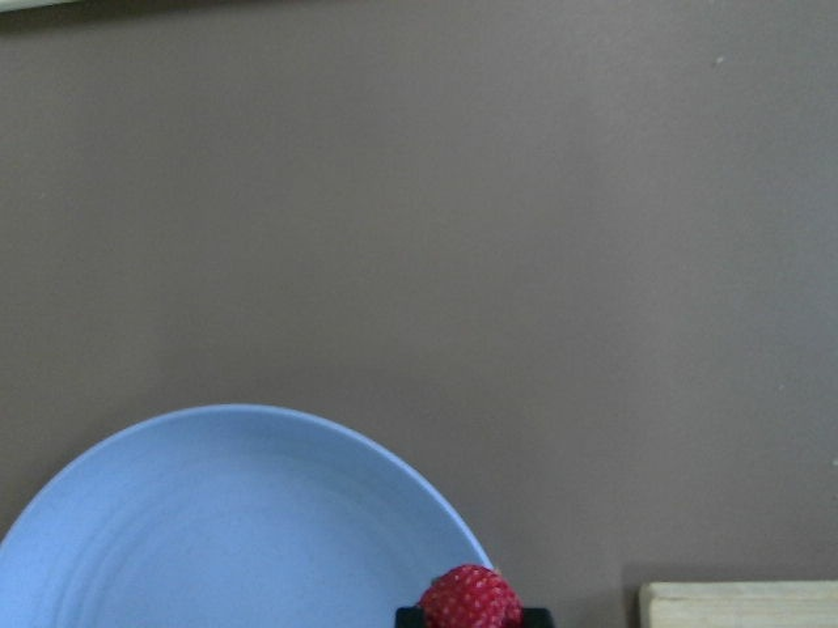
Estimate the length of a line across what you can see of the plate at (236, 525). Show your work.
Actual size ≈ 17.7 cm
Edge pixels: (20, 516), (460, 516)
Size in the image = 460 − 20 = 440 px
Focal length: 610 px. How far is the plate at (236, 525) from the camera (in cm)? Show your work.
Distance = focal length × actual size / size in the image = 610 × 17.7 / 440 = 24.5 cm
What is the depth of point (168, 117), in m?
0.295
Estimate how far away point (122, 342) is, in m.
0.283
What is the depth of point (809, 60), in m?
0.262
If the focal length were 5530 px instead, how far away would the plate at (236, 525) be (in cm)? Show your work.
Distance = focal length × actual size / size in the image = 5530 × 17.7 / 440 = 222.5 cm
